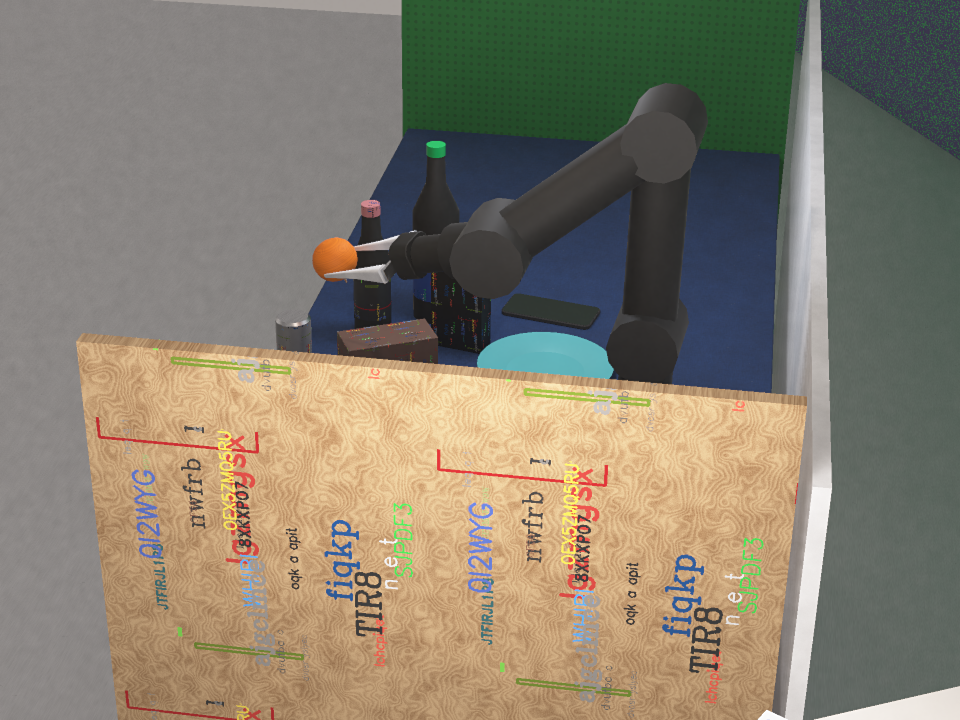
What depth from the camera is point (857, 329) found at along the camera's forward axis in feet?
15.972

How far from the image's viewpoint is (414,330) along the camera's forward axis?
2.744 meters

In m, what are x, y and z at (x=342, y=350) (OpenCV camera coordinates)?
(-0.210, -0.015, 2.721)

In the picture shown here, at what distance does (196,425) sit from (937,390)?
3.007 metres

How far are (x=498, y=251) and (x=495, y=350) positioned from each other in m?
0.513

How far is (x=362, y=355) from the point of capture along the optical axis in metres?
2.695

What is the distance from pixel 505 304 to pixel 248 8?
464.3cm

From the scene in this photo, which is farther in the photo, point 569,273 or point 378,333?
point 569,273

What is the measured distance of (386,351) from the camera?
8.879 feet

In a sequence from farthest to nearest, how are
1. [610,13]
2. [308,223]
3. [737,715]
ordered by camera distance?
[308,223] → [610,13] → [737,715]

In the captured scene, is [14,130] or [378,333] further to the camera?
[14,130]

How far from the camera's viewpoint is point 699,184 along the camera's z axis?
345.3 centimetres

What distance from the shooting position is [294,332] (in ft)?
8.653

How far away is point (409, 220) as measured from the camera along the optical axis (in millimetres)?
3288

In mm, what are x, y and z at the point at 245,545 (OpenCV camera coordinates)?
(-267, 212, 2031)

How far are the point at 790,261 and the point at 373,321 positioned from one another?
31.20 inches

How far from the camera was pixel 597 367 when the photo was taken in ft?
9.122

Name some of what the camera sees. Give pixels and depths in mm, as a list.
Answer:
- phone [551,311]: 2953 mm
